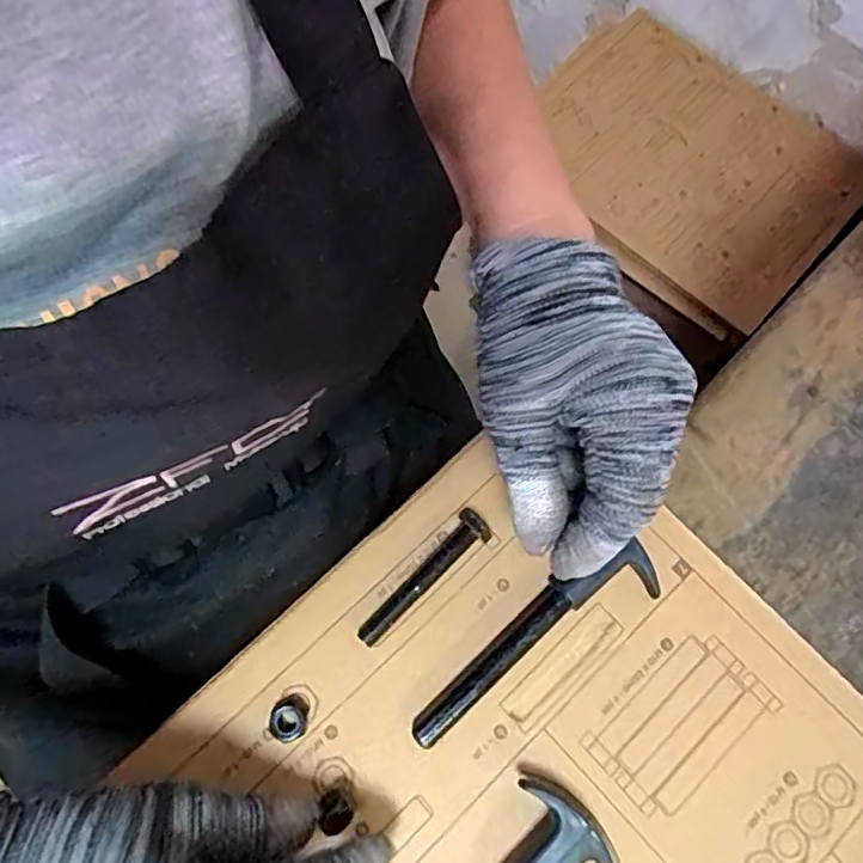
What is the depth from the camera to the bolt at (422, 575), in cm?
30.7
